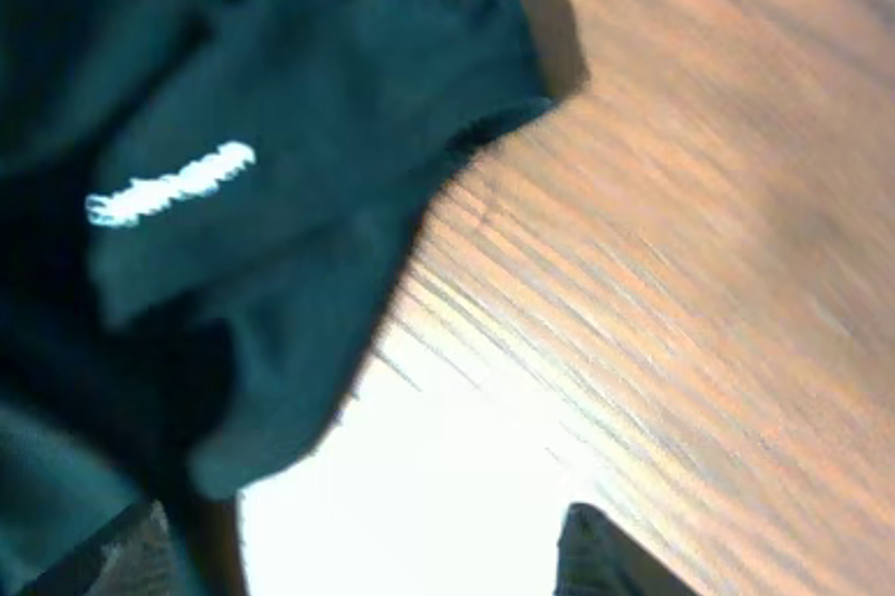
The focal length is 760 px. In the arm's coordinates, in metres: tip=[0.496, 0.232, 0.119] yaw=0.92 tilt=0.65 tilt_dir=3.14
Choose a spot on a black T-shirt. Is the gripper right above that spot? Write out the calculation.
Black T-shirt: pixel (59, 117)
Spot straight below the gripper: (553, 442)
Offset right in the picture ≈ -0.163 m
Offset up in the picture ≈ 0.105 m
Picture right, in the arm's axes = (cos(yaw), sin(yaw)) = (cos(0.92), sin(0.92)) = (0.606, 0.796)
Picture up, in the arm's axes = (-sin(yaw), cos(yaw)) = (-0.796, 0.606)
Move = offset right × picture right + offset up × picture up = -0.163 × (0.606, 0.796) + 0.105 × (-0.796, 0.606) = (-0.182, -0.066) m
Goal = tip + move = (0.496, 0.232) + (-0.182, -0.066) = (0.314, 0.166) m
Length of the move = √((-0.182)² + (-0.066)²) = 0.194 m
Lined up (within 0.02 m)? 0.194 ≥ 0.02, so no
